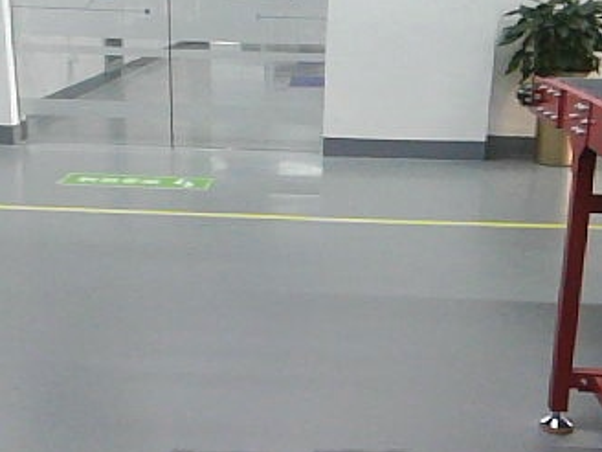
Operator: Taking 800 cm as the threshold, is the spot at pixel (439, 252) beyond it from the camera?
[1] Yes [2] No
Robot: [2] No
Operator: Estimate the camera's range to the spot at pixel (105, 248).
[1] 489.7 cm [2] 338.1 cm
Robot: [2] 338.1 cm
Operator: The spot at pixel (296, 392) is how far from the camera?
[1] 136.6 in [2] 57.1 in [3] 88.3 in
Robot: [3] 88.3 in
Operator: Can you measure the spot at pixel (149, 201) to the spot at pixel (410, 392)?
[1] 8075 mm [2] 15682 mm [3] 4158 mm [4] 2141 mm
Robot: [4] 2141 mm
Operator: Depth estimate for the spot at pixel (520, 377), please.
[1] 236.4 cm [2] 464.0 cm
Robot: [1] 236.4 cm
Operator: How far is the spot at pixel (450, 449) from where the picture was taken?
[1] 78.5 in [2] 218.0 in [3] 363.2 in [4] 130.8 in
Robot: [1] 78.5 in
